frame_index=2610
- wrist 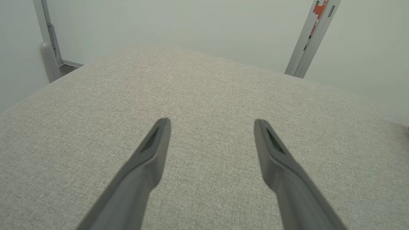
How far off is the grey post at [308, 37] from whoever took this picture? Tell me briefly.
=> It's roughly 69.1 cm from the lens.
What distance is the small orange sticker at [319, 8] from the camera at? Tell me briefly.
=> 63.8 cm or so.
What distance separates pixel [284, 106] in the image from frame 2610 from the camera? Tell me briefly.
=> It's roughly 32.8 cm from the lens.
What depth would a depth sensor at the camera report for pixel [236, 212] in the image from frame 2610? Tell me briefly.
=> 18.9 cm, roughly.
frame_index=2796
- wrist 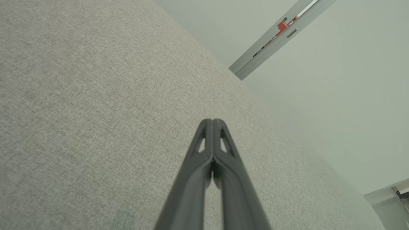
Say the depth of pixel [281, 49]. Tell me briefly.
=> Looks like 70.9 cm.
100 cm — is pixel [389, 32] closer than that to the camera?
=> yes
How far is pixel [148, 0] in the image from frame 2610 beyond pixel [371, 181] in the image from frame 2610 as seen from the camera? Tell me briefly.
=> Something like 49.6 cm.
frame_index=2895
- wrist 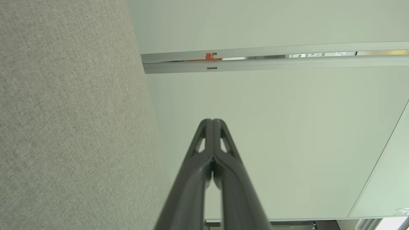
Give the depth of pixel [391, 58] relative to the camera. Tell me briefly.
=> It's 68.1 cm away.
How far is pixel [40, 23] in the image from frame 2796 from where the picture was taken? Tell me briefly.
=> Depth: 18.9 cm.
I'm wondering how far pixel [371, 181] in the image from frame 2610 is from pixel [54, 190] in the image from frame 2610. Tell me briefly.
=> roughly 32.6 cm
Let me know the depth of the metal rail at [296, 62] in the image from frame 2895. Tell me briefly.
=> About 70.4 cm from the camera.
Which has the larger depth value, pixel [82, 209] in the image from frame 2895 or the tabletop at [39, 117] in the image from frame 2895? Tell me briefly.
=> The farther one is pixel [82, 209] in the image from frame 2895.
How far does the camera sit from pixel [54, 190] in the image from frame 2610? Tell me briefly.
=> Depth: 18.3 cm.
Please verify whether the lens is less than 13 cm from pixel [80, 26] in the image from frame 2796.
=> no
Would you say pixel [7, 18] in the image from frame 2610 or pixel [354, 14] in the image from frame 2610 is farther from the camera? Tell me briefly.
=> Pixel [354, 14] in the image from frame 2610 lies farther out.
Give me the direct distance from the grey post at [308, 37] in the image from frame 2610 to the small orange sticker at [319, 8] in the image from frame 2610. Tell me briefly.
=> The distance is about 9.2 cm.
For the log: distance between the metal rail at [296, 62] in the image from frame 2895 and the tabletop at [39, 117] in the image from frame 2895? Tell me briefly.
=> That's roughly 72.1 cm.
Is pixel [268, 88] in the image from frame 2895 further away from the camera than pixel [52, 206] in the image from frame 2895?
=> yes
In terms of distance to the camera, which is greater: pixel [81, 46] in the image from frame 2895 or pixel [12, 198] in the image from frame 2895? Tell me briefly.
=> That's pixel [81, 46] in the image from frame 2895.
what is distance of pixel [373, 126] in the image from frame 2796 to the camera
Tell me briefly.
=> It's about 83.2 cm away.
